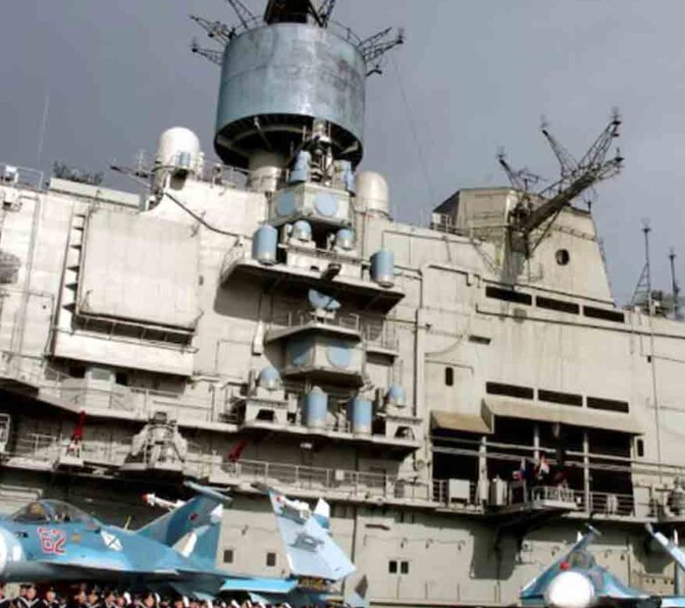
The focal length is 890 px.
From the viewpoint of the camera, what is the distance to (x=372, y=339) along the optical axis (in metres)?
29.7

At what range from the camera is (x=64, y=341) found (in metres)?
25.3

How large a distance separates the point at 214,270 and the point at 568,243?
1429 centimetres

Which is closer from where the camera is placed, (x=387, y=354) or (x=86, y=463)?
(x=86, y=463)

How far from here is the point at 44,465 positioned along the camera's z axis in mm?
23738

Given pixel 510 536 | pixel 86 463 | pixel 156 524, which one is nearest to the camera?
pixel 156 524

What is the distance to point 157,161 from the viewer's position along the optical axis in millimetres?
30662

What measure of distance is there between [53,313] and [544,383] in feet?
55.9

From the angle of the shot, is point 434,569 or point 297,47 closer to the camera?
point 434,569

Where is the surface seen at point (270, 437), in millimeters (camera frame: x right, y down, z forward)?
(-2204, 4093, 26965)

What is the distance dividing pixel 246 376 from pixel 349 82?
12947 mm

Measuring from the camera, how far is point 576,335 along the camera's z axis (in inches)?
1299

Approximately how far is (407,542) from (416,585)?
132 centimetres

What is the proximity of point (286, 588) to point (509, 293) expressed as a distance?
1578 centimetres

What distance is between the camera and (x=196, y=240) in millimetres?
27632

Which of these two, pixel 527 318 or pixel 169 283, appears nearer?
pixel 169 283

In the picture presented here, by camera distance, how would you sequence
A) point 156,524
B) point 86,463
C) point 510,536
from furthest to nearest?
point 510,536
point 86,463
point 156,524

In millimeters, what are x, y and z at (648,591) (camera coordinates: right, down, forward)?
(10591, 9977, 30512)

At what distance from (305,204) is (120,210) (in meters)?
6.03

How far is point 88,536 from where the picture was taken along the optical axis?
15.8 metres

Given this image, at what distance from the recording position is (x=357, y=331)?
28022 millimetres

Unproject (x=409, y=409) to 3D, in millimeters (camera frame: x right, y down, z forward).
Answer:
(2214, 3475, 29129)

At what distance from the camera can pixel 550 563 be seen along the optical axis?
29615mm
